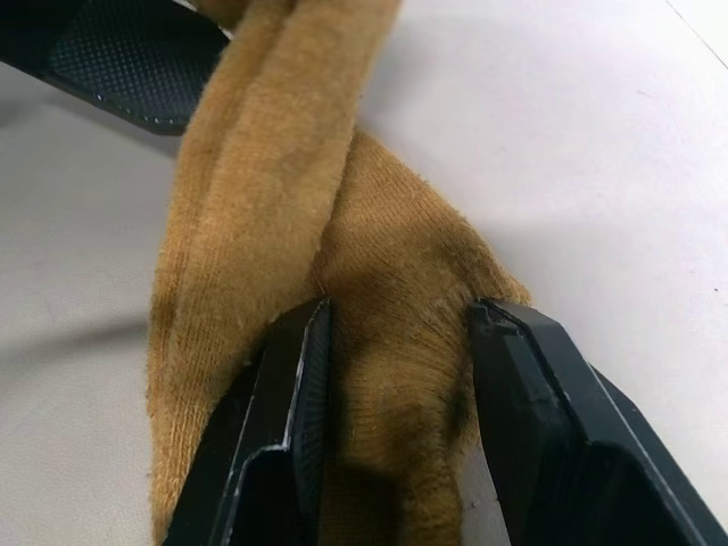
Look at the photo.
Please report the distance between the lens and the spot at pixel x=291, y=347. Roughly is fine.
Close to 3 inches.

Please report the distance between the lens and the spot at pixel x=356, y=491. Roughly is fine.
Close to 3 inches.

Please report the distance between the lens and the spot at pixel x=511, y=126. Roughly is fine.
Close to 6 inches.

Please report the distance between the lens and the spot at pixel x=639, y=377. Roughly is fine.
Close to 4 inches.

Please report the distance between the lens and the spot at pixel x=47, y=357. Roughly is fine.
Close to 4 inches.

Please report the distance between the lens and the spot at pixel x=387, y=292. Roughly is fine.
Close to 4 inches.

